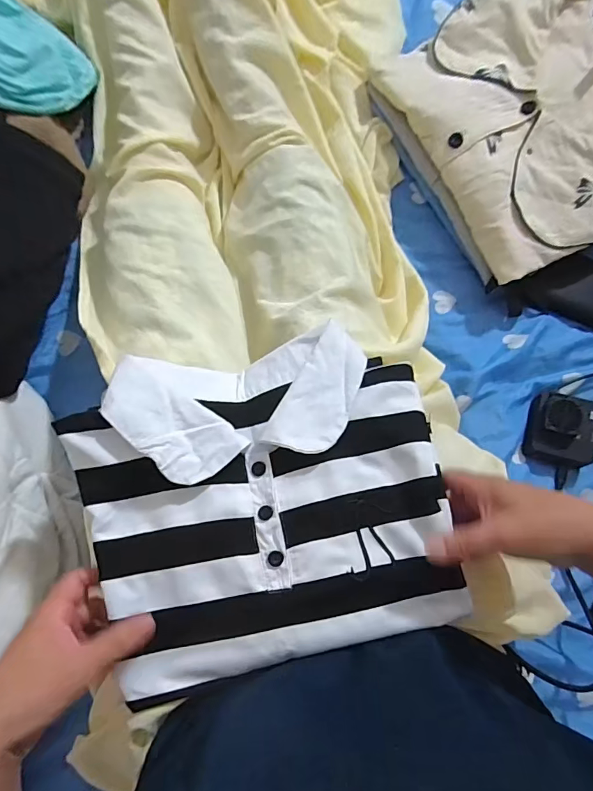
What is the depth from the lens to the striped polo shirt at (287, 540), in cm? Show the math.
Edge pixels: (92, 548), (438, 461)
True span across the view ≈ 28.9 cm
Span in pixels = √((438 − 92)² + (548 − 461)²) = 357 px
Focal length ≈ 450 px
Depth = focal length × true span / span in pixels = 450 × 28.9 / 357 = 36.4 cm
